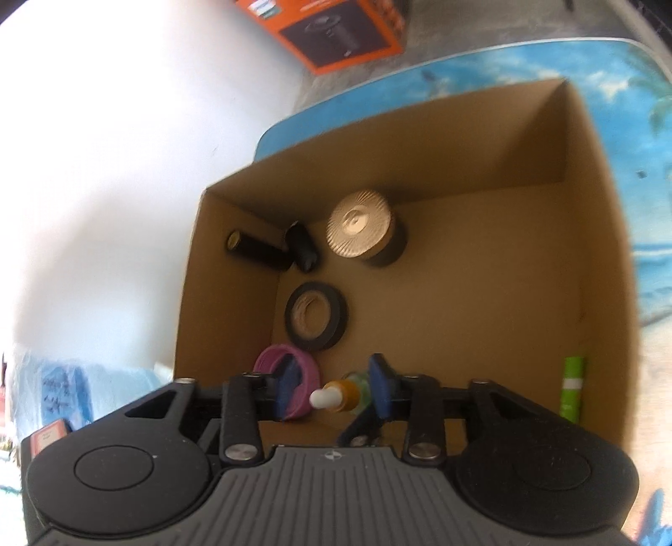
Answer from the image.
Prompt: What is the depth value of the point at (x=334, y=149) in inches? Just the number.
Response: 7.9

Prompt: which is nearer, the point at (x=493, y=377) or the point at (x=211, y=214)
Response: point at (x=493, y=377)

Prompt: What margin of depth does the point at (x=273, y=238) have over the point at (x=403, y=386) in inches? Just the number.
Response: 9.0

